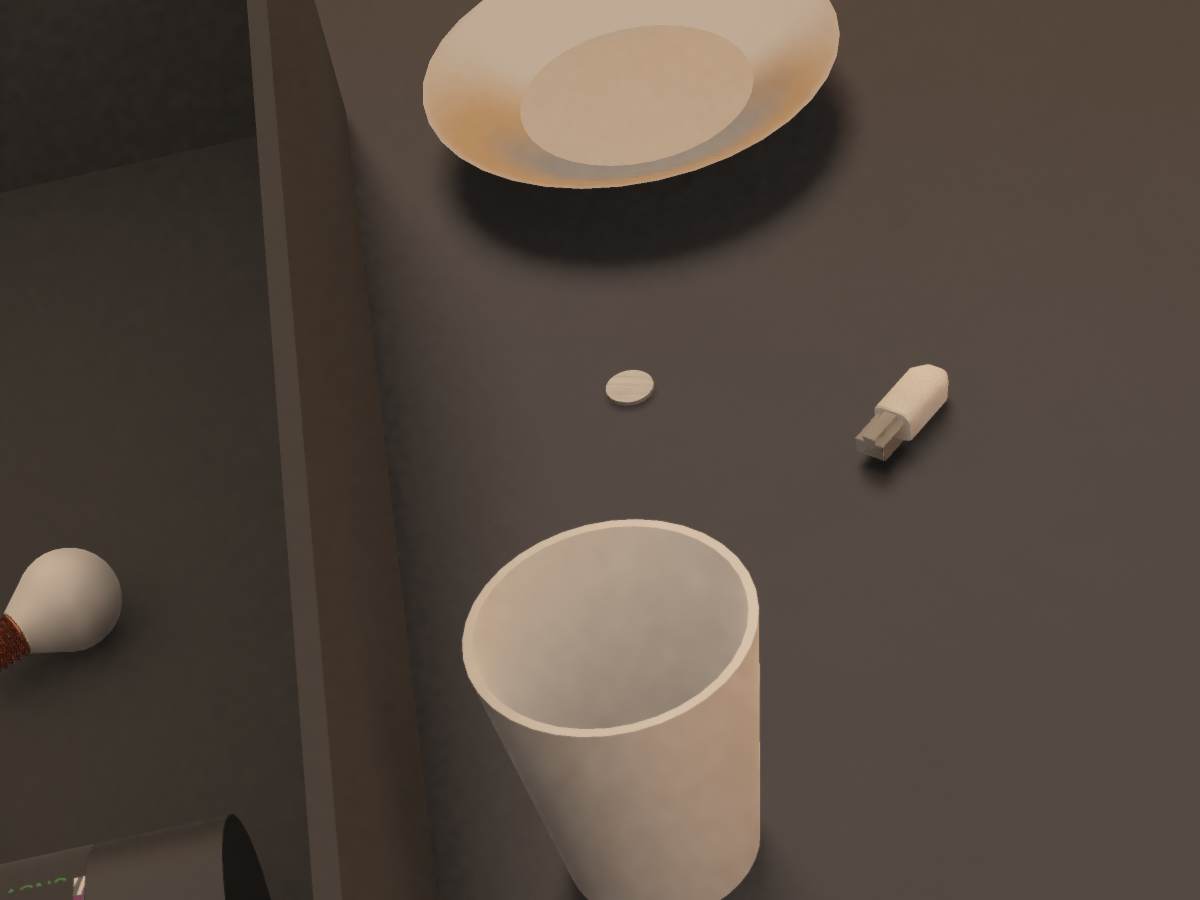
Q1. Distance of the cup at pixel x=620, y=663 from the lens? Tell me briefly.
A1. Roughly 914 mm.

Q2. what is distance between pixel x=26, y=725 and pixel x=193, y=209
Tell me briefly.
A2. Looks like 288 mm.

Q3. Is the plug at pixel x=904, y=411 or is the plate at pixel x=623, y=84 the farther one from the camera? Tell me briefly.
A3. The plate, by depth.

Q4. Is the coin at pixel x=629, y=387 less than 2300 mm away from where the picture was taken? True or false?
A4. True.

Q5. Can you measure the coin at pixel x=629, y=387 to the plate at pixel x=623, y=84? Tell me briefly.
A5. That's roughly 193 mm.

Q6. Is pixel x=42, y=206 further back in the scene than pixel x=26, y=725? True or false?
A6. True.

Q7. Is pixel x=97, y=615 further back in the scene than pixel x=193, y=209? True or false?
A7. False.

